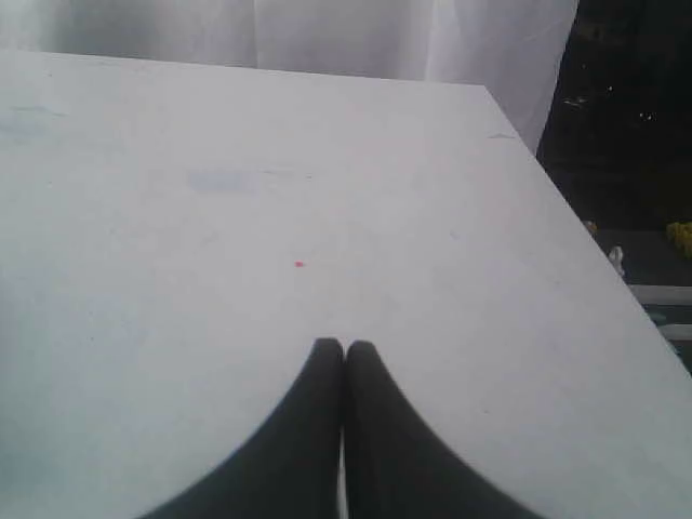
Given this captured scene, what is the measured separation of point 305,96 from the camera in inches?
24.26

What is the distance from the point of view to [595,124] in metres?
1.990

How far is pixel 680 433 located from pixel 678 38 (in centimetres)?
187.8

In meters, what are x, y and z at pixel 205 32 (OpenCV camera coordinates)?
(-0.178, -0.260, 0.688)

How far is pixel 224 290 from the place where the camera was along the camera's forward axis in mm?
360

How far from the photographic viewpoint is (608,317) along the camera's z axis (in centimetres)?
36.8

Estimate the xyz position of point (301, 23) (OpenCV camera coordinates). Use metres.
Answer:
(-0.056, -0.270, 0.682)

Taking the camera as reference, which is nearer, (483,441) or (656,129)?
(483,441)

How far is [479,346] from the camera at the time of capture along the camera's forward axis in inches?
13.27

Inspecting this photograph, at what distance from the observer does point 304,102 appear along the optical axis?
60.6 cm

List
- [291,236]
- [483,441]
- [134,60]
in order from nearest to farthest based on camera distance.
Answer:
[483,441], [291,236], [134,60]

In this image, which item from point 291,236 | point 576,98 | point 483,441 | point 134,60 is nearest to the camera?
point 483,441

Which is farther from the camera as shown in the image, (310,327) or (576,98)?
(576,98)

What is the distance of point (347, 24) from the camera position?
68.3cm

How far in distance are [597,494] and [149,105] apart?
522mm

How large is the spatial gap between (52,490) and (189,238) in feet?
0.632

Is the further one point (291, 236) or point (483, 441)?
point (291, 236)

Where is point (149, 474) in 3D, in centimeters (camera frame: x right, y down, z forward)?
(-9.3, 11.4, 25.8)

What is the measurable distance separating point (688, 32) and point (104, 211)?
6.443ft

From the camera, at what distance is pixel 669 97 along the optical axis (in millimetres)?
1869

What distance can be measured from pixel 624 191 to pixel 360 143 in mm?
1434

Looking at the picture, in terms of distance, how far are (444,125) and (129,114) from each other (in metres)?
0.332

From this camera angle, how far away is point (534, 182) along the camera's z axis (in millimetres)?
505
